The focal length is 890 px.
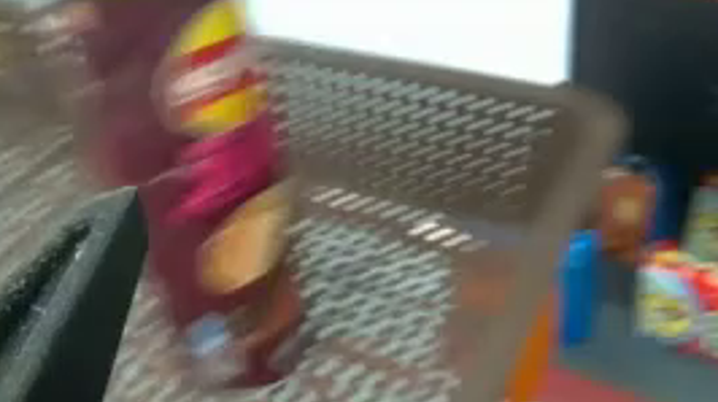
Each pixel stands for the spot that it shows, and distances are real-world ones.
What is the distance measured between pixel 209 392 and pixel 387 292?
3.94 inches

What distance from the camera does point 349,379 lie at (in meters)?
0.397

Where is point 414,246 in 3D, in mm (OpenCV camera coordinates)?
(29, 24, 458)

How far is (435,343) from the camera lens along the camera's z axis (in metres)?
0.406

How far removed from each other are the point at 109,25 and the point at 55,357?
0.638ft

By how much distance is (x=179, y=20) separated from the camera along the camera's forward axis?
10.89 inches

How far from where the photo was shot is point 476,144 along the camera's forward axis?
0.456 metres

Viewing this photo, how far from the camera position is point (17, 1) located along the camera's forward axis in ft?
1.818

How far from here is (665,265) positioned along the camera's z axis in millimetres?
691

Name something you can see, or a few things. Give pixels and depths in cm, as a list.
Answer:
- basket can [198,155]: 30.5 cm

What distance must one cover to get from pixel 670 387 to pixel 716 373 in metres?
0.040

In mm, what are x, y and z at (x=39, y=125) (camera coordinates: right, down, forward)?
(-199, -46, 574)

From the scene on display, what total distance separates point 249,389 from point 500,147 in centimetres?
17.4

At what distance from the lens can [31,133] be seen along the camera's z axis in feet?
1.865

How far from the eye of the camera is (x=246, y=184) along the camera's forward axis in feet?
1.059
